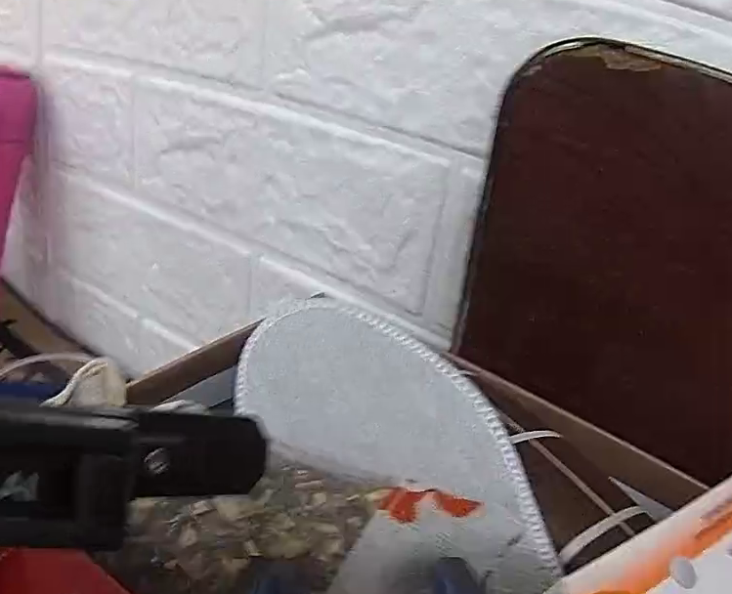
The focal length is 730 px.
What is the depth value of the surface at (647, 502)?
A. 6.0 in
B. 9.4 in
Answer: B. 9.4 in
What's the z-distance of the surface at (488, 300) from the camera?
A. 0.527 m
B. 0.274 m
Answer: B. 0.274 m
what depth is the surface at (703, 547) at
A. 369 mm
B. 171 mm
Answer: B. 171 mm
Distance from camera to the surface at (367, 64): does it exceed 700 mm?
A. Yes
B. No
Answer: B. No
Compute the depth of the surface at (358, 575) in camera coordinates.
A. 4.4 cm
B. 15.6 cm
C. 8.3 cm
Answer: B. 15.6 cm
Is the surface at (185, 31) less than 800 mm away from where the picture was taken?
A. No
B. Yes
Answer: B. Yes
